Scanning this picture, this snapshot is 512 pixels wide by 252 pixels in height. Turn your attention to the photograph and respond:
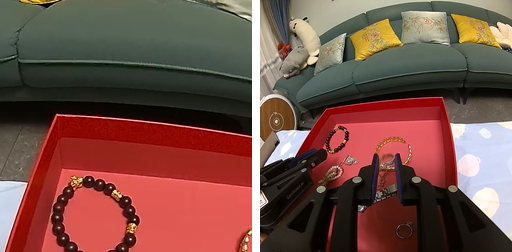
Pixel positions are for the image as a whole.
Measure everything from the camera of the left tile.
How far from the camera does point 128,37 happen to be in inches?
25.67

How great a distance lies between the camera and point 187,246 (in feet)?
0.558

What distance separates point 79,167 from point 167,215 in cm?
7.3

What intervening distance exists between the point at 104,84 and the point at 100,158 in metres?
0.498

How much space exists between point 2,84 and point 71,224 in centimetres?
61.3

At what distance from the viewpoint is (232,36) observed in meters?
0.705

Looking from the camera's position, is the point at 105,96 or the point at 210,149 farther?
the point at 105,96

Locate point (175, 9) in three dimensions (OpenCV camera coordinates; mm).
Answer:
(139, -352, 797)

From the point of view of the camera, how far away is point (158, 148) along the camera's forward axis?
203 millimetres

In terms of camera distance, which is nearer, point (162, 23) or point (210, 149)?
point (210, 149)

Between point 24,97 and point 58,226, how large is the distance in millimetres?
638

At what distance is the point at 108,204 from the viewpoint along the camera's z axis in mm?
192

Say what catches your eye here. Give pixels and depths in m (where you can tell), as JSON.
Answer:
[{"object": "dark bead bracelet", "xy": [57, 214]}, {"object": "red box", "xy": [171, 131], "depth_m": 0.195}, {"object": "green sofa", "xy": [157, 46], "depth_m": 0.650}]

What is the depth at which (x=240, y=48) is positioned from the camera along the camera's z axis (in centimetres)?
67.4

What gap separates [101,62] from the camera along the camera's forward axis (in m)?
0.649

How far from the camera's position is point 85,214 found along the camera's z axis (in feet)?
0.599

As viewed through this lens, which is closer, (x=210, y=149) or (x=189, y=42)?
(x=210, y=149)

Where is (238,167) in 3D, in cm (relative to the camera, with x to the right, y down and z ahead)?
(8.6, 2.9, 20.9)
